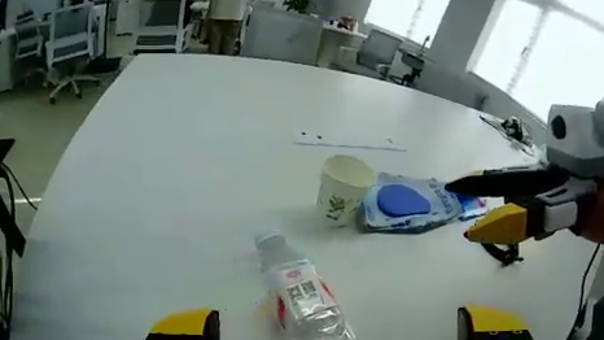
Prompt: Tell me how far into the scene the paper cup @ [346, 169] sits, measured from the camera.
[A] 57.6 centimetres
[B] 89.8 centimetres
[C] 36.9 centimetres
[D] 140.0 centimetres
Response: [C]

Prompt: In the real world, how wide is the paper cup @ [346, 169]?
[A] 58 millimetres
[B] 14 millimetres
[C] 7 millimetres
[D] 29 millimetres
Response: [A]

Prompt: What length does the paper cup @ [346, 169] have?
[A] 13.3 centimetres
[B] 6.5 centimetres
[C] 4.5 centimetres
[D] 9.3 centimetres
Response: [D]

